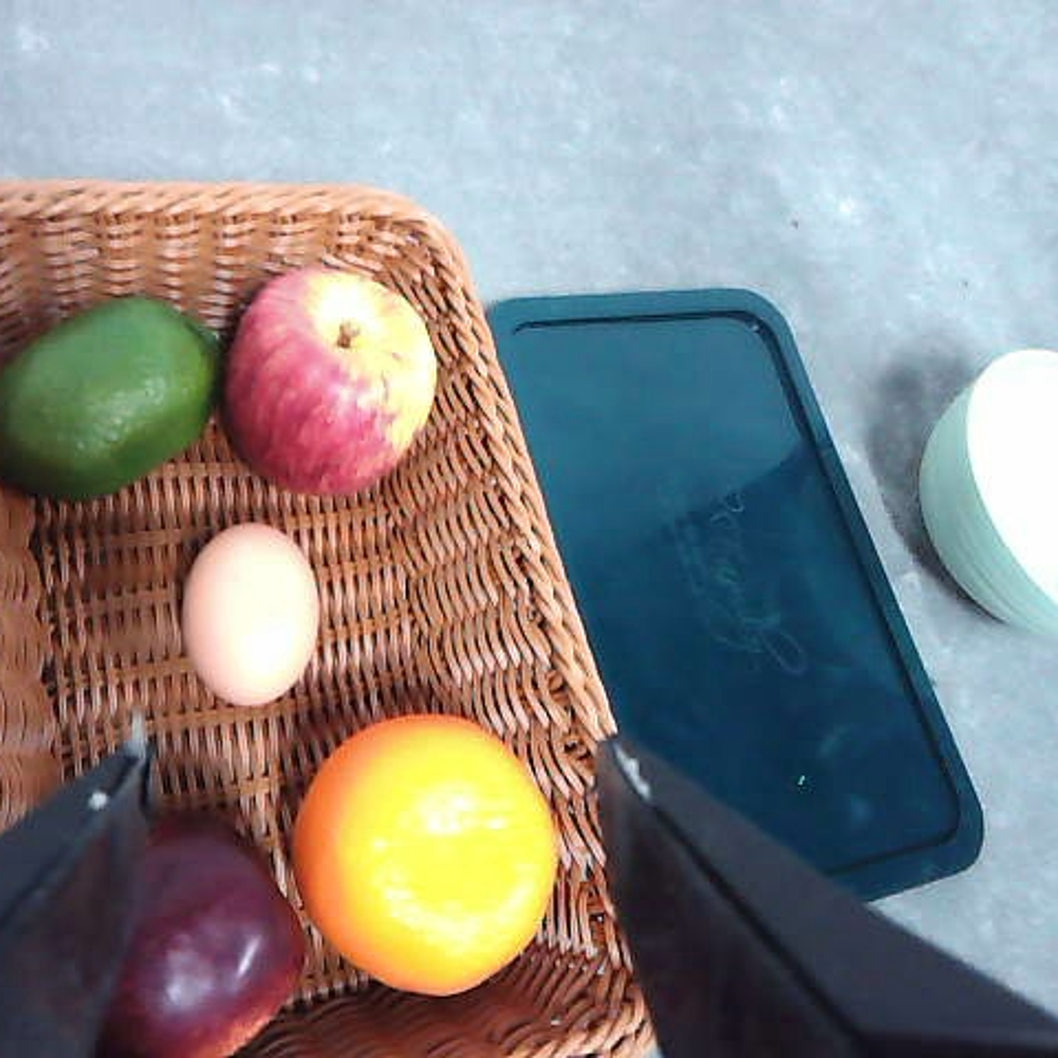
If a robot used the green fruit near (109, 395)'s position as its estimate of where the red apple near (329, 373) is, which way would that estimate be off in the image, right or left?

left

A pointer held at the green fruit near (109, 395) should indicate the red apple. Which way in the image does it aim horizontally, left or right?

right

